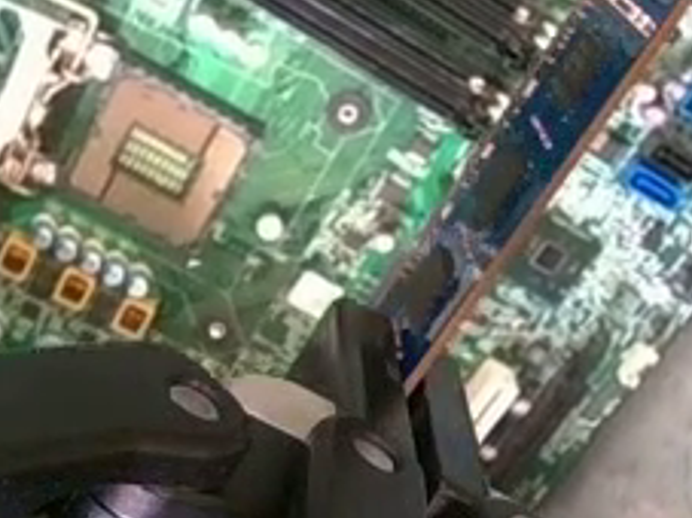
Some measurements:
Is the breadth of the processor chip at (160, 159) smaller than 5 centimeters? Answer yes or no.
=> Yes
